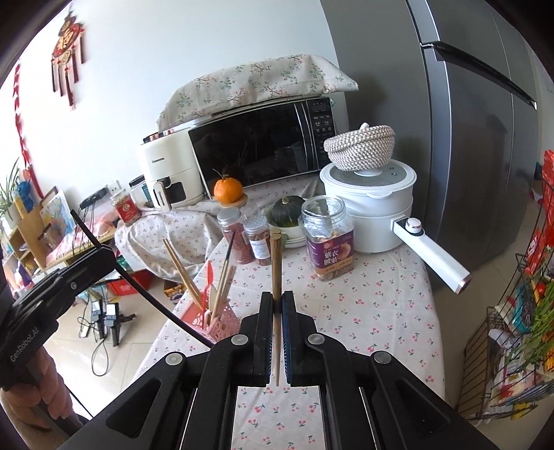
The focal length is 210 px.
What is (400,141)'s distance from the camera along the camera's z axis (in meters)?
0.52

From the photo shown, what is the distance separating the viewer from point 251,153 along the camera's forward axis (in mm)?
617

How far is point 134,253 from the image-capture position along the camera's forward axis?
0.75 m

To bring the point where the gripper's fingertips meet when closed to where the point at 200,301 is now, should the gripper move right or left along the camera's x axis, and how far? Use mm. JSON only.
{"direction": "left", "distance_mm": 140}

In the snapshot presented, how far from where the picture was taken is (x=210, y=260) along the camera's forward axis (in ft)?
2.00

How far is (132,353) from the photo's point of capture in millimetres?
709

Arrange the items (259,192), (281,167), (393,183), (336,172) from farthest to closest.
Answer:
1. (259,192)
2. (281,167)
3. (336,172)
4. (393,183)

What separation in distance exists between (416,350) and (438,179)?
0.41 meters

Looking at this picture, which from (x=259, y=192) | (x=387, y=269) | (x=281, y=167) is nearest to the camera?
(x=387, y=269)

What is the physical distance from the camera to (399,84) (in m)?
0.40

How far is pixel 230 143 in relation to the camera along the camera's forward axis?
585 millimetres

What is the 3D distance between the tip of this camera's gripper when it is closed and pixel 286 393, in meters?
0.26

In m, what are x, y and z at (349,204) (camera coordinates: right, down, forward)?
(0.148, -0.081, 0.425)

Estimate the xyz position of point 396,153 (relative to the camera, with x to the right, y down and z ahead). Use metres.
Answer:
(0.381, -0.291, 0.570)

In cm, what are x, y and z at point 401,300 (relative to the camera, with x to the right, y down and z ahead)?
(24.9, 11.6, 37.1)

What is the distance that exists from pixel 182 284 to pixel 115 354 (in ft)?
1.80

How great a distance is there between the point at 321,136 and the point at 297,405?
0.68 metres

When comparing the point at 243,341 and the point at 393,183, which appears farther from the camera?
the point at 393,183

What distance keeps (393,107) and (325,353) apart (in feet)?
2.29

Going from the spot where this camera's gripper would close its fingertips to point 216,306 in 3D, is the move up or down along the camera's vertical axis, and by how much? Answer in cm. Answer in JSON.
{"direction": "down", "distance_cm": 6.0}

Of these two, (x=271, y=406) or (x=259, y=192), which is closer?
(x=271, y=406)

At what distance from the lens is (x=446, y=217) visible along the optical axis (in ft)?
1.44

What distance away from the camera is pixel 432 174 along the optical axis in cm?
43.3

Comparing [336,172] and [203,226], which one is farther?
[203,226]

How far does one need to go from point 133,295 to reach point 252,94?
46.98 inches

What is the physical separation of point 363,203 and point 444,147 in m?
0.27

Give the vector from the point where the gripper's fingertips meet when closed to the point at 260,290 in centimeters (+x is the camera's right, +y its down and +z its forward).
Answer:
(-4.3, 7.2, 35.3)
